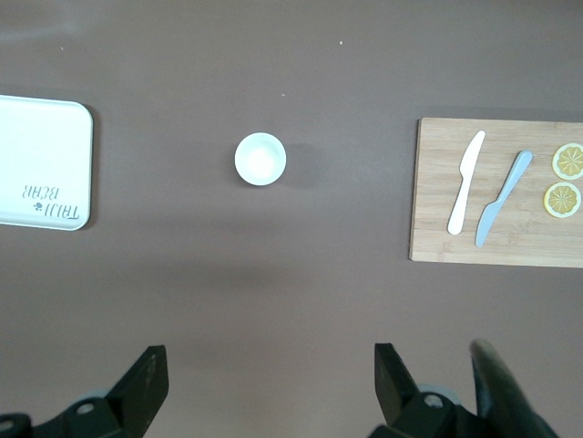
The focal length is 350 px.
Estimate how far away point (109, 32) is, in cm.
58.8
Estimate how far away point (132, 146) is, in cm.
60.6
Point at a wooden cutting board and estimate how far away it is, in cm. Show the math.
Position in the image: (525, 236)
Edges: (496, 264), (501, 120)
Size in pixels = √((501 − 496)² + (264 − 120)²) = 144 px
Real size ≈ 23.9 cm
Depth = focal length × real size ÷ size in pixels = 350 × 23.9 ÷ 144 = 58.1 cm
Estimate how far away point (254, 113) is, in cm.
59.5
